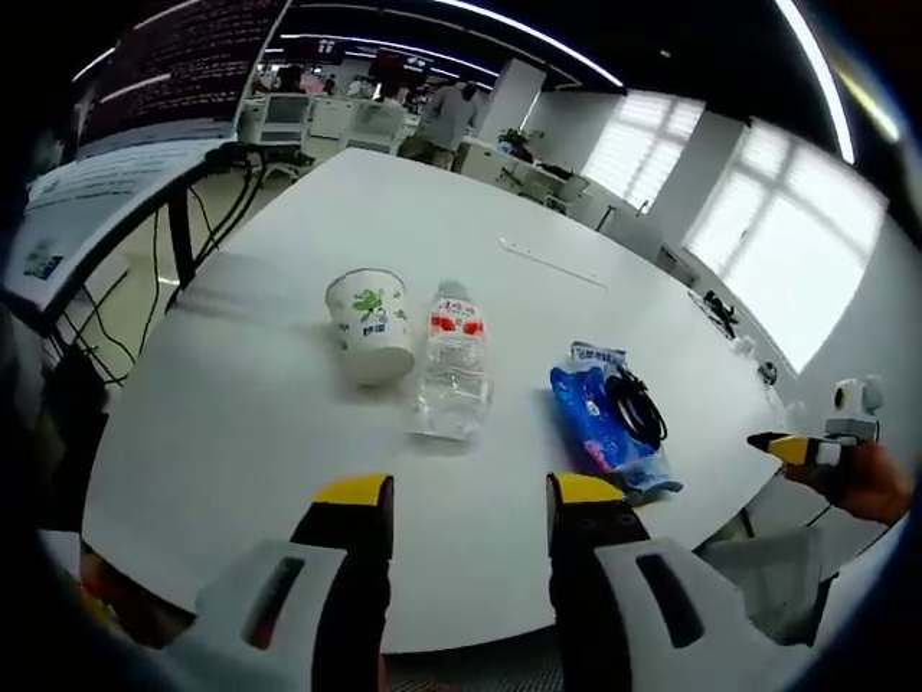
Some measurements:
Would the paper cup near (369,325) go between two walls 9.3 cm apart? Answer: yes
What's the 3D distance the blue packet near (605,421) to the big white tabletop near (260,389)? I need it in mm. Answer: 324 mm
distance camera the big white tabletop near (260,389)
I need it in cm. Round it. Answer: 20 cm
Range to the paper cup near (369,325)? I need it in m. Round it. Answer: 0.21 m
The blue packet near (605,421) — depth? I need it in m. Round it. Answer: 0.29 m
